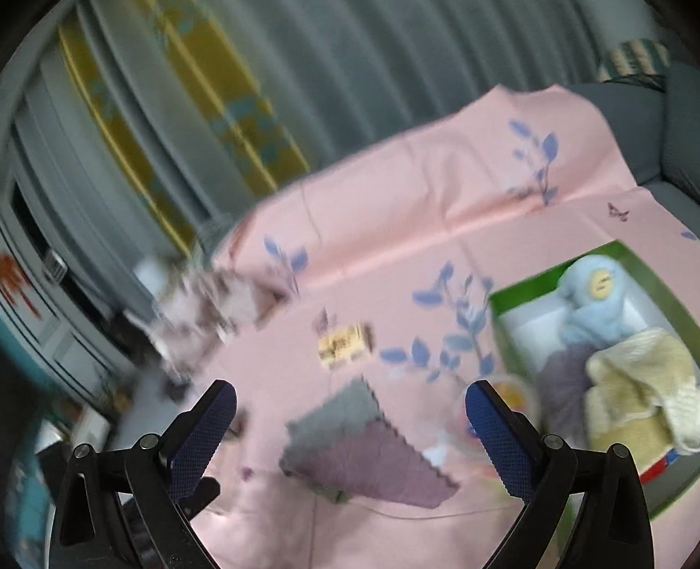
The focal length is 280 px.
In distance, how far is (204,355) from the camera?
1.933ft

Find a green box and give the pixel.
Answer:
(503, 308)

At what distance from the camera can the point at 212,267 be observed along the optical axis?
1.946 feet

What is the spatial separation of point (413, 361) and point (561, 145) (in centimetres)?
49.7

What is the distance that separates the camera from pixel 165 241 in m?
1.094

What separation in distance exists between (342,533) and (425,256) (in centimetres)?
45.1

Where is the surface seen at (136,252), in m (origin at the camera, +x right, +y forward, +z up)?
(-1.073, 1.104, 0.177)

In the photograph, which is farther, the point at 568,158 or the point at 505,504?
the point at 568,158

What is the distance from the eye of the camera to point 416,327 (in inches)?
15.04

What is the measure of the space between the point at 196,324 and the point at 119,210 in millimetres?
966

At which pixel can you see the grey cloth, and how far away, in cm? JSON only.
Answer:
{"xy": [335, 415], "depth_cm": 33.0}

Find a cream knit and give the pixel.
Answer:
[640,386]

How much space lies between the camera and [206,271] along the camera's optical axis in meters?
0.573

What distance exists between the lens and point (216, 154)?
0.886 metres

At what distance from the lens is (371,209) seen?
0.539m

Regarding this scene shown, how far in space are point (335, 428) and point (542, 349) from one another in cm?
25.9

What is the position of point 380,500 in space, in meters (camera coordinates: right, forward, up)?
(0.031, 0.219, -0.215)

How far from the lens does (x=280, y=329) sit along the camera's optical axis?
54.2 centimetres

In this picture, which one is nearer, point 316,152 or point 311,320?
point 311,320

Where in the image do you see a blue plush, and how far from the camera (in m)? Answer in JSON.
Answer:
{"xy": [589, 303], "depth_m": 0.189}

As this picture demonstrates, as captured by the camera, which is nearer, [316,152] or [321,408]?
[321,408]
